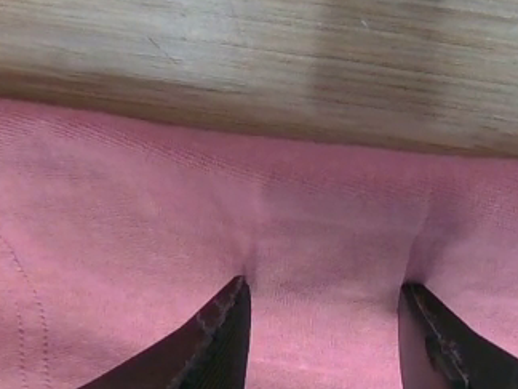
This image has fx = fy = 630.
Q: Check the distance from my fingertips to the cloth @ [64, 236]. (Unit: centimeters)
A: 6.3
